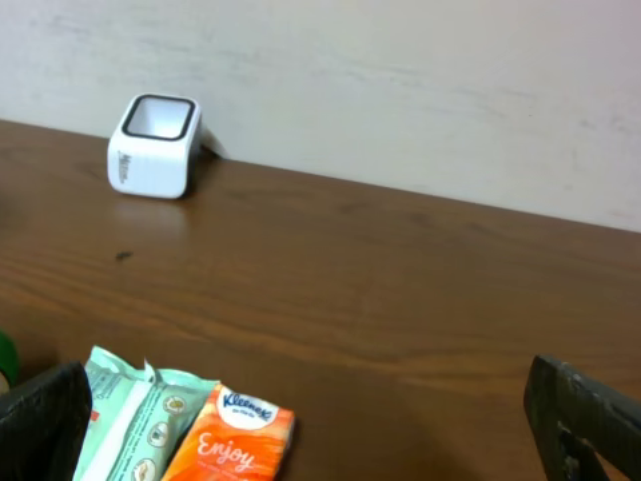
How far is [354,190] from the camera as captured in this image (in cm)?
59.2

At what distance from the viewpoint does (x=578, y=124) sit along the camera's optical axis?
0.557 m

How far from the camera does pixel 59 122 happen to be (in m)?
0.617

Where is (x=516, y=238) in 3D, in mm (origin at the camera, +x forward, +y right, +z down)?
(548, 242, -3)

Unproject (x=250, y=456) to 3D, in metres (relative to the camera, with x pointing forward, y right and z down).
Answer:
(0.219, -0.036, 0.110)

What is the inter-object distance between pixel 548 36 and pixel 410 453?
0.488 metres

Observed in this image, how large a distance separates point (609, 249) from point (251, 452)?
0.537m

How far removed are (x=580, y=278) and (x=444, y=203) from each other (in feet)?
0.617

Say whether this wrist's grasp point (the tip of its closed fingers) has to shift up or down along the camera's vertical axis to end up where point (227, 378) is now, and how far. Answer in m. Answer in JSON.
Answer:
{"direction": "down", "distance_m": 0.061}

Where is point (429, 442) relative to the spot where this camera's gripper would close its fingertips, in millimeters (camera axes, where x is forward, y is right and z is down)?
(185, 74, 95)

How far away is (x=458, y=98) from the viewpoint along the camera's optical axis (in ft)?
1.816

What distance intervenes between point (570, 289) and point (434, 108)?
10.53 inches

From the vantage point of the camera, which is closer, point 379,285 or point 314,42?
point 379,285

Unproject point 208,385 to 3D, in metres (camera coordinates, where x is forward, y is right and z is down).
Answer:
(0.264, -0.069, 0.089)

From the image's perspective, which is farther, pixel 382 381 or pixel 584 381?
pixel 382 381

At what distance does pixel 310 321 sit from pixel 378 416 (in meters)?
0.096

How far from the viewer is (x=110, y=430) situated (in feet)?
0.718

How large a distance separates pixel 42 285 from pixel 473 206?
519 millimetres

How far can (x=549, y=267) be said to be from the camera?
0.496 meters

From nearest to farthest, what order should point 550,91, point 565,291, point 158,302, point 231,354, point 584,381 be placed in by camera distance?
point 584,381
point 231,354
point 158,302
point 565,291
point 550,91

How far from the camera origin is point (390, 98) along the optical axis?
1.839ft

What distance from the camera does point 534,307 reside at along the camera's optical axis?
425 mm

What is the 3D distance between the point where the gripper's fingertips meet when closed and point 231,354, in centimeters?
23.3

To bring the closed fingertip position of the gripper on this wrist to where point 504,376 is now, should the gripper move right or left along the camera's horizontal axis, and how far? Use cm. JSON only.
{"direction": "right", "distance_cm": 14.6}

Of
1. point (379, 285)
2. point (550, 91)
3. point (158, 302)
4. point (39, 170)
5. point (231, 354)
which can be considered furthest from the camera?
point (550, 91)

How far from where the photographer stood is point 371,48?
534mm

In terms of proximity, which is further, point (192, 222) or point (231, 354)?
point (192, 222)
